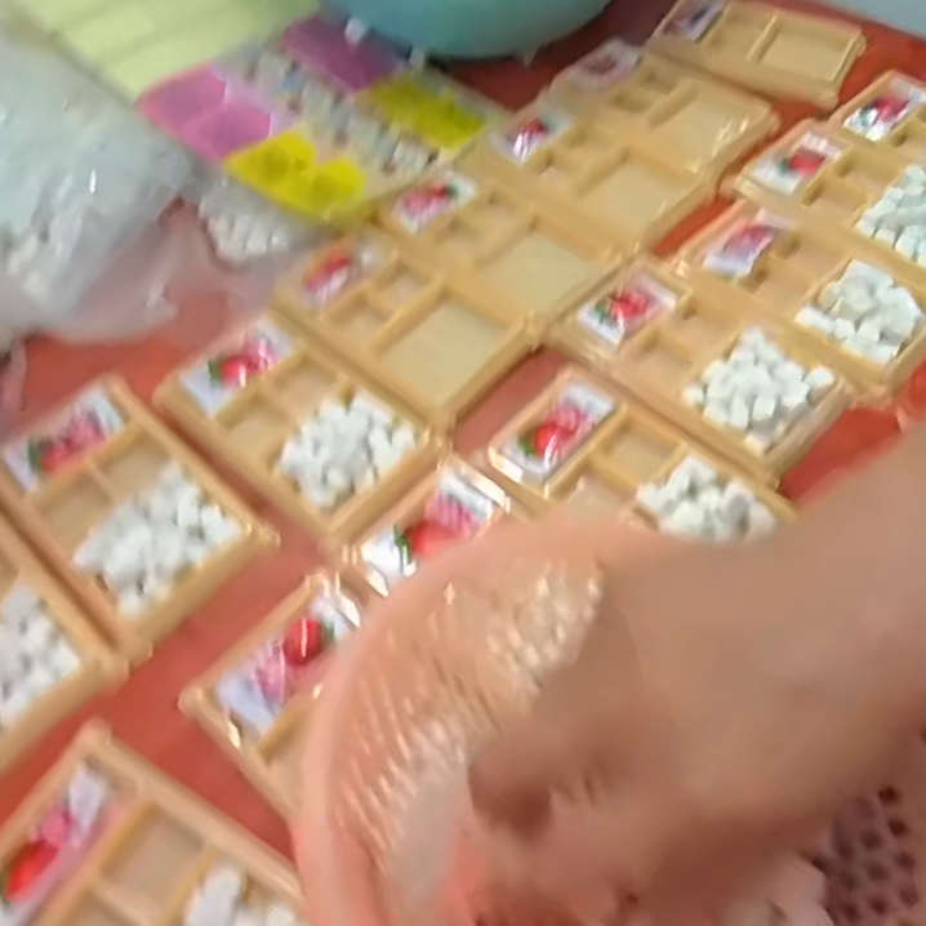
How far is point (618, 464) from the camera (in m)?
0.362
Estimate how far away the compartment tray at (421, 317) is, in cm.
43.6
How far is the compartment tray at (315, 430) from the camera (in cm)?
40.3
